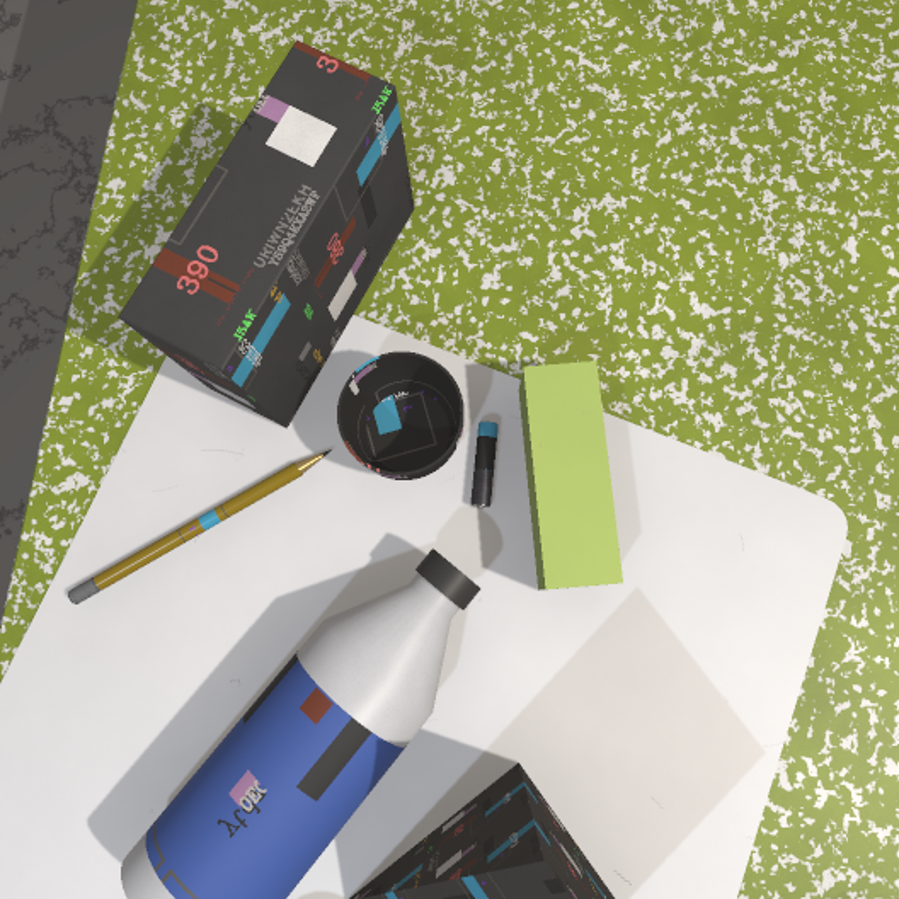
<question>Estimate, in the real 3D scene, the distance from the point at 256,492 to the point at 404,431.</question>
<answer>0.08 m</answer>
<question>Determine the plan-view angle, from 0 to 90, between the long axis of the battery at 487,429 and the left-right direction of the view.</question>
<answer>84 deg</answer>
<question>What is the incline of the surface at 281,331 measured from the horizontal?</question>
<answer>90 deg</answer>
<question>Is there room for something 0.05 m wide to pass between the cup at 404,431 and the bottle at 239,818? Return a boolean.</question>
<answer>false</answer>
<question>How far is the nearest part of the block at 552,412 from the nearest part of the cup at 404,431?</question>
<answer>0.03 m</answer>
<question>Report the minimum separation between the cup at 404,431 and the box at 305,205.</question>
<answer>0.03 m</answer>
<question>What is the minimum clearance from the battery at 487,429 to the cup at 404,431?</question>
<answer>0.01 m</answer>
